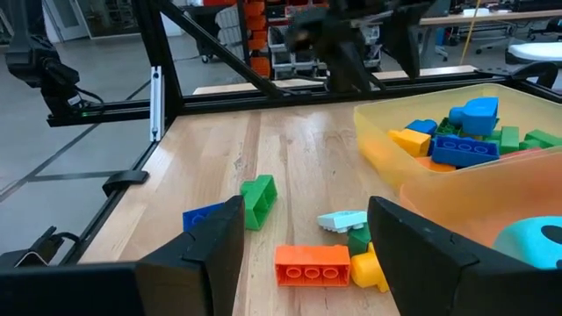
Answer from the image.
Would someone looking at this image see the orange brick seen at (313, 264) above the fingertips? No.
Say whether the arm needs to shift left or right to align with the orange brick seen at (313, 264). Right.
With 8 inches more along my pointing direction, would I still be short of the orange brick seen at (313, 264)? No.
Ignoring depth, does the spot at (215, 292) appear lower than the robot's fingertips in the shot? Yes.
